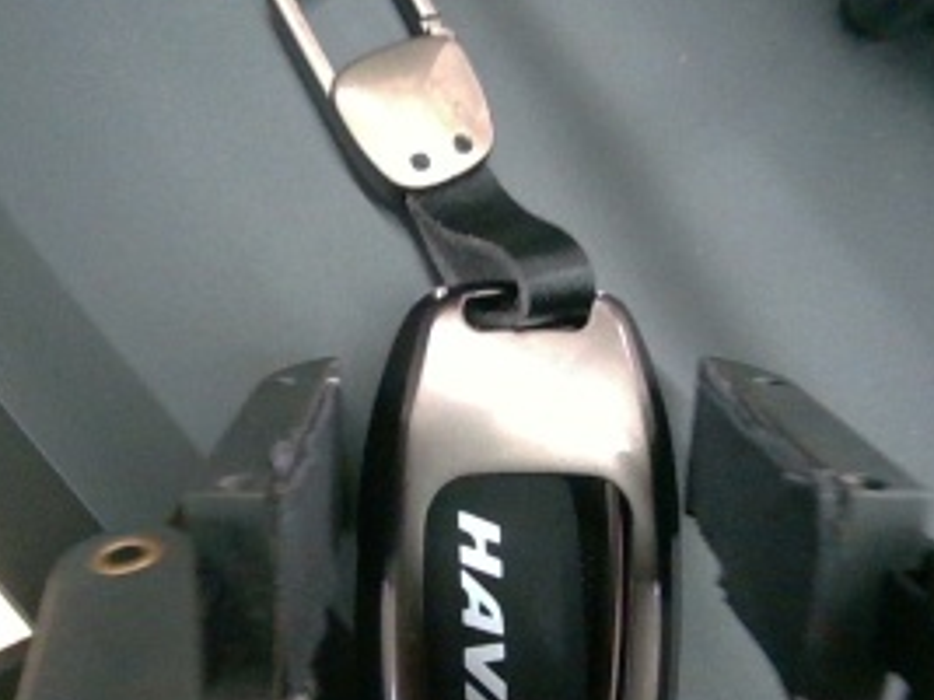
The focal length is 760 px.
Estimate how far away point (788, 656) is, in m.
0.07
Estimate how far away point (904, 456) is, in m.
0.12
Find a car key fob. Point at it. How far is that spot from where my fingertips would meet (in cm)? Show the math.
Where the fingertips would meet: at (513, 418), depth ≈ 11.2 cm
Car key fob: at (519, 470), depth ≈ 8.4 cm
Forward = object depth - fingertip depth = 8.4 - 11.2 = -2.8 cm
Right of the fingertips ≈ -0.2 cm
Down from the fingertips ≈ 0.4 cm
Distance = sqrt(forward^2 + right^2 + down^2) = sqrt((-2.8)^2 + (-0.2)^2 + 0.4^2) = 2.8 cm
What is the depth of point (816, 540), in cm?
6.6
